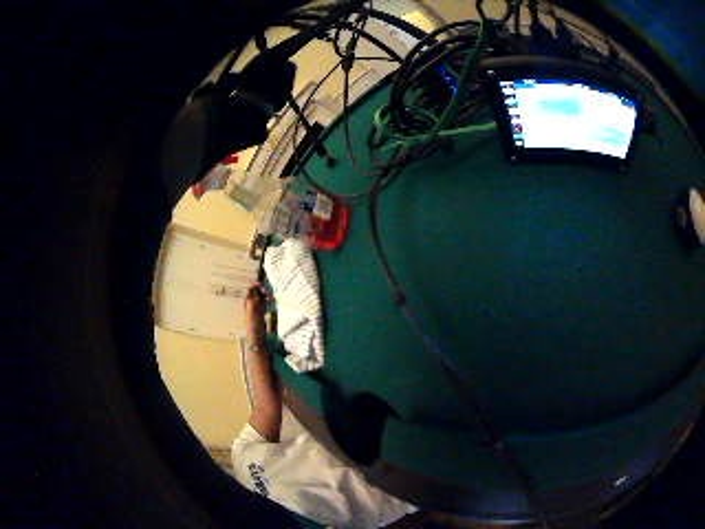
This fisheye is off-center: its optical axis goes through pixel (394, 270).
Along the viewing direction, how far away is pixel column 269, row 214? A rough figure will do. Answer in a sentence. It's about 19 centimeters away.
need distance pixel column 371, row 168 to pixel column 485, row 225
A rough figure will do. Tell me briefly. Around 26 centimeters.
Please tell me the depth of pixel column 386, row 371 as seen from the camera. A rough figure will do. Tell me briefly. 18 centimeters, roughly.
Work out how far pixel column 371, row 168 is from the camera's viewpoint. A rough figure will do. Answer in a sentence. That's 30 centimeters.
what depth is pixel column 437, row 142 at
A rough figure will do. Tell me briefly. Somewhere near 18 centimeters.
